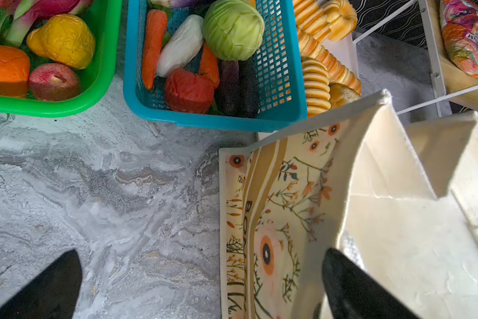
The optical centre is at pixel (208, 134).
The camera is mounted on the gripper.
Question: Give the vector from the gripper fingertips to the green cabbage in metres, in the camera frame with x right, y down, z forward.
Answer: (0.045, -0.181, 0.272)

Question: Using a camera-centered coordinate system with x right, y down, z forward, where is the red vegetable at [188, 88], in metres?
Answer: (-0.021, -0.044, 0.355)

